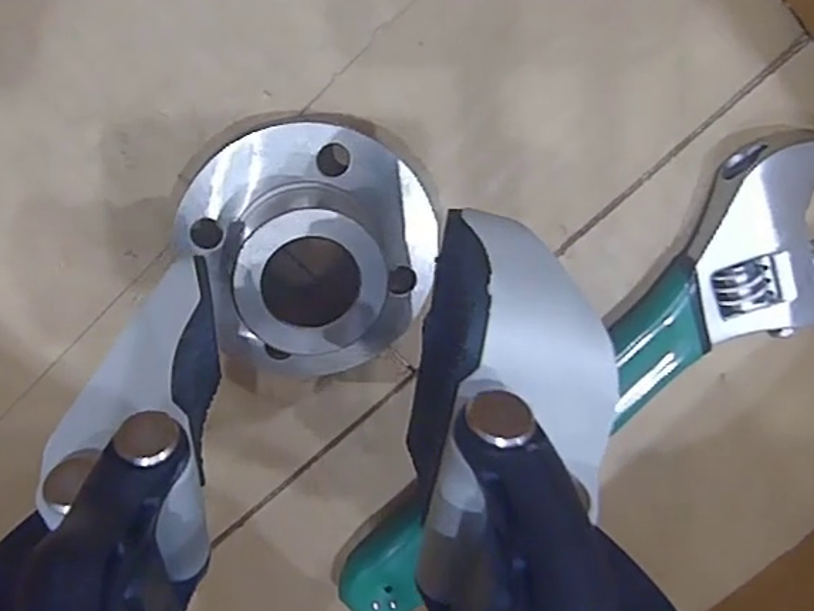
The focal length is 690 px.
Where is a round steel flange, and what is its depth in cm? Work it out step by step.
Pixel: (300, 259)
Edges: (260, 128), (367, 362)
Span in pixels = √((367 - 260)² + (362 - 128)²) = 257 px
Physical span ≈ 5.4 cm
Depth = focal length × physical span / span in pixels = 690 × 5.4 / 257 = 14.5 cm
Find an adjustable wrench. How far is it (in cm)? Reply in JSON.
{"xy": [733, 289], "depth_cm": 14.6}
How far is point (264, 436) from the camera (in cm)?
16.3
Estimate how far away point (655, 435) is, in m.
0.17
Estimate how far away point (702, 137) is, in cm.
14.5
